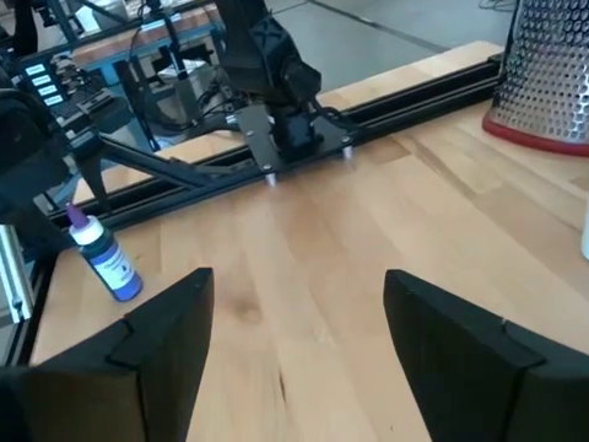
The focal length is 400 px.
**How far away does the spot at pixel (412, 217) sit from the point where this was shot (m)?**
Somewhere near 0.422 m.

**Give me the range from the camera to the spot at pixel (512, 305). Report lengths in m.**
0.325 m from the camera.

**Determine the additional camera distance of the spot at pixel (408, 39) over the spot at pixel (491, 208). Report lengths in m.**
About 2.513 m further away.

**How far from the spot at pixel (486, 30) is the spot at pixel (252, 260) (m)?**
Around 2.974 m.

**What depth does the camera see the spot at pixel (252, 260) at (m)?**
Maybe 0.420 m.

**What's the depth to the spot at pixel (486, 30) (m)?**
Depth: 2.735 m.

**distance from the spot at pixel (412, 217) to the spot at pixel (491, 208) (m)?**
My estimate is 0.075 m.

